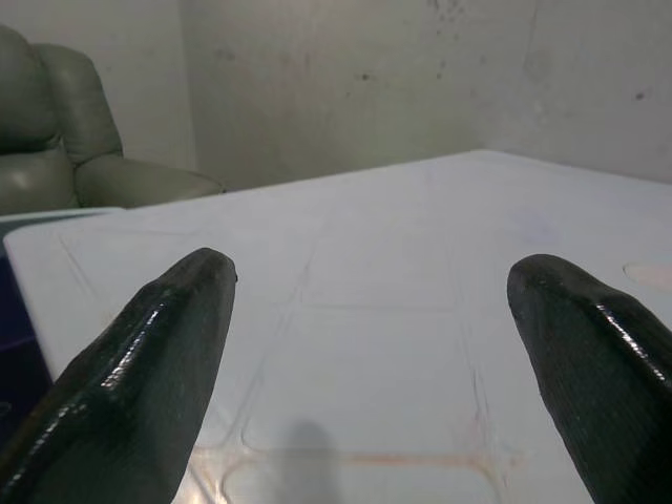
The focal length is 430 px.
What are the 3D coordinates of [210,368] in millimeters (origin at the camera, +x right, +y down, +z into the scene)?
(-25, 25, 87)

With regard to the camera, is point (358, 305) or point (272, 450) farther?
point (358, 305)

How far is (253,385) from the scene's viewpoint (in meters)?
0.21

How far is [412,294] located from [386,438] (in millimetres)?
127

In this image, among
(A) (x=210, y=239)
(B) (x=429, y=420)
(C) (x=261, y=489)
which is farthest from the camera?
(A) (x=210, y=239)

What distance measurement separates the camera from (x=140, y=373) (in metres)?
0.06

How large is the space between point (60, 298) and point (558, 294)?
29.1cm

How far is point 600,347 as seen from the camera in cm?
6.9

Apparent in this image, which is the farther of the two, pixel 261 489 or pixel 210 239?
pixel 210 239

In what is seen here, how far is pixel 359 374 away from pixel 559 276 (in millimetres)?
148

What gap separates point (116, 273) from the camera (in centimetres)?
30.4

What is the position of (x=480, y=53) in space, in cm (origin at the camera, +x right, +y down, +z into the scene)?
(28.4, -37.8, 82.9)

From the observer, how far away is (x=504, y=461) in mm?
170

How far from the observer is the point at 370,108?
1015 mm

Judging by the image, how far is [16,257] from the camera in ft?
1.04

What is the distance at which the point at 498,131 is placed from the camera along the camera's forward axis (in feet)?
2.77

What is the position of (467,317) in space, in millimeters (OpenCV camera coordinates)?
(84, 45, 269)

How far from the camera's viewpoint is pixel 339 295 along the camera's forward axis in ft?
0.94

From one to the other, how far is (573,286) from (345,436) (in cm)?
13.2

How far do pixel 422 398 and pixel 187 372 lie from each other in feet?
0.50

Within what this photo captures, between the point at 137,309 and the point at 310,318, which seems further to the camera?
the point at 310,318

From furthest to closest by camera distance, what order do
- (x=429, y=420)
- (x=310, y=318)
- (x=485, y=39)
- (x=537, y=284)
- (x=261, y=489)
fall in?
1. (x=485, y=39)
2. (x=310, y=318)
3. (x=429, y=420)
4. (x=261, y=489)
5. (x=537, y=284)

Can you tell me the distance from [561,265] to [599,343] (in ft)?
0.08
